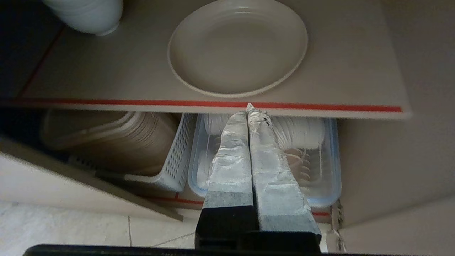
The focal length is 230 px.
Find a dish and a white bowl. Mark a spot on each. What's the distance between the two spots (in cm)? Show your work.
Dish: pixel (237, 46), depth ~ 36.1 cm
White bowl: pixel (85, 14), depth ~ 36.8 cm
Offset across the image ~ 25.2 cm
Depth offset = 36.8 - 36.1 = 0.7 cm
Straight-line distance = sqrt(offset across the image**2 + depth offset**2) = sqrt(25.2**2 + 0.7**2) = 25.2 cm
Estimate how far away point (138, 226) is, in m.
0.739
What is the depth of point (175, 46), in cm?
35.3
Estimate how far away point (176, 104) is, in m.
0.325
